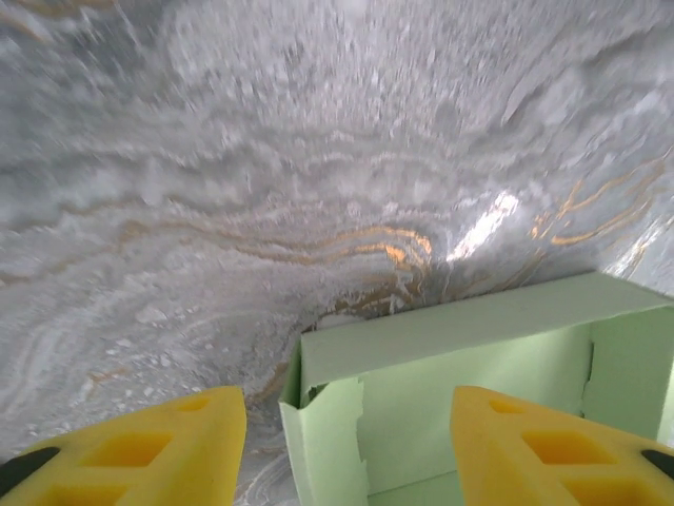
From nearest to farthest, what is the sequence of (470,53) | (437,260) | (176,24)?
(176,24) → (470,53) → (437,260)

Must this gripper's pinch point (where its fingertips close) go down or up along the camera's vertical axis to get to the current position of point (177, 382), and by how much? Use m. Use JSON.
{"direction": "down", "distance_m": 0.019}

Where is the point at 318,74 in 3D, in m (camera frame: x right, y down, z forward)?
(-0.008, -0.064, 0.146)

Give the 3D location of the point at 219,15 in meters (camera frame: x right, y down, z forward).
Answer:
(-0.040, -0.078, 0.135)

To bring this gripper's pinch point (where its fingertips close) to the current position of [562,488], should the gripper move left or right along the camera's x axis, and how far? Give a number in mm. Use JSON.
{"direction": "right", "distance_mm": 28}

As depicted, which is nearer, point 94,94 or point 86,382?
point 94,94

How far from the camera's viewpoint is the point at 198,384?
17.4cm

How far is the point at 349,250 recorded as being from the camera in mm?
169

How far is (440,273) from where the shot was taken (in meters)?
0.181

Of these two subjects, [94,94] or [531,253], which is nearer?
[94,94]

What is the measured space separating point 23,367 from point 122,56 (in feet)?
0.399

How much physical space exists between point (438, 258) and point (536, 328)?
0.047 metres

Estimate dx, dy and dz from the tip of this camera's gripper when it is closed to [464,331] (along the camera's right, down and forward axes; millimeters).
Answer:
(46, -5, 66)

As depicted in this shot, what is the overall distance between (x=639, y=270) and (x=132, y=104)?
236mm

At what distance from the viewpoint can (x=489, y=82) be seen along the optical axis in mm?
159

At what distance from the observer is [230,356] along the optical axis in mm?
173

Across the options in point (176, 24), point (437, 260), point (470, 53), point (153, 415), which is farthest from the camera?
point (437, 260)

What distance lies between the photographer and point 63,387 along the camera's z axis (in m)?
0.163

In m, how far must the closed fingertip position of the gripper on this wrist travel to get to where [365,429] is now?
0.116

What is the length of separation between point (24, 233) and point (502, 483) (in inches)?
6.42

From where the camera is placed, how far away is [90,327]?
15.8 cm

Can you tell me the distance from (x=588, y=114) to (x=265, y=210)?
0.140 m

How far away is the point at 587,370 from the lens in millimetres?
214

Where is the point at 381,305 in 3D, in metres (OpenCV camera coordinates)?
(0.017, 0.022, 0.180)

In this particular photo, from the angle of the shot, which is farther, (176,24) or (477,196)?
(477,196)

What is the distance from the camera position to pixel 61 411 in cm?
16.6

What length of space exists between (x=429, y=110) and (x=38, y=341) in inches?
6.81
